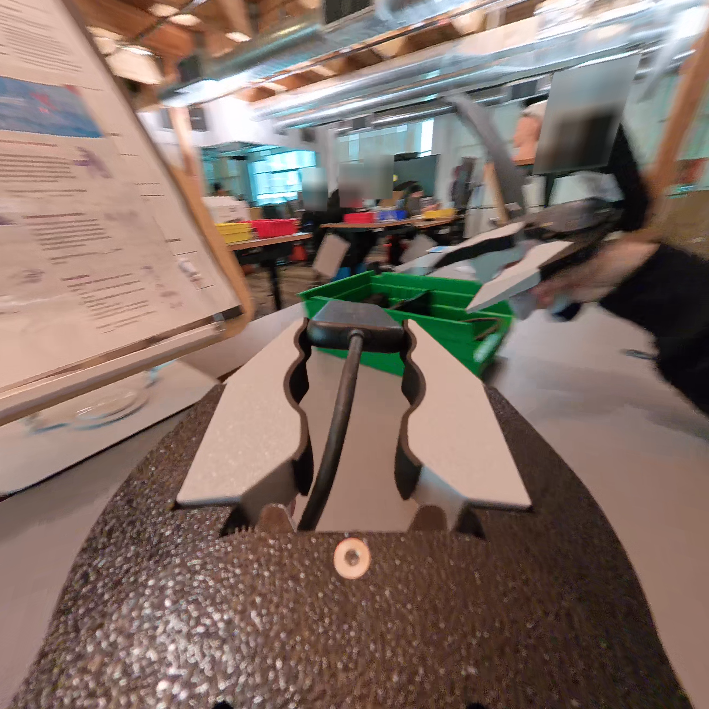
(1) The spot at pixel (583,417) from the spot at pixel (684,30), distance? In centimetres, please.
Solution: 572.6
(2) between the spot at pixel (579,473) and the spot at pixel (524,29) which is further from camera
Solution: spot at pixel (524,29)
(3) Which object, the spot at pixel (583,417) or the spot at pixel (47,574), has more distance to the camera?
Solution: spot at pixel (583,417)
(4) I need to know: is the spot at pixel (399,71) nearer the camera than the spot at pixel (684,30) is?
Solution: No
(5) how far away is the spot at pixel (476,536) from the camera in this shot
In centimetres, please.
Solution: 6.0
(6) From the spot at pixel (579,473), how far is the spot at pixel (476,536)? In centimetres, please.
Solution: 28.6
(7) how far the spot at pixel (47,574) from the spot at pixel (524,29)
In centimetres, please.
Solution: 635.9
